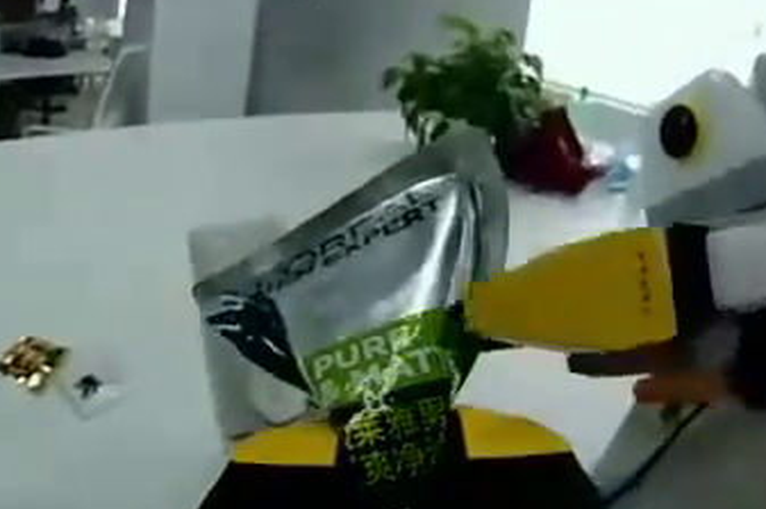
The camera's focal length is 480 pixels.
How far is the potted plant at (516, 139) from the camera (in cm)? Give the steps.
Actual size ≈ 44.1 cm
Opposite edges: (434, 54), (566, 192)
Size in the image = √((566 − 434)² + (192 − 54)²) = 191 px
Distance from the camera = focal length × actual size / size in the image = 480 × 44.1 / 191 = 110.8 cm
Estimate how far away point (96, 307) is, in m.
0.429
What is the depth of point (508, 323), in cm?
10.5
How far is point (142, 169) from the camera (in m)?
0.832
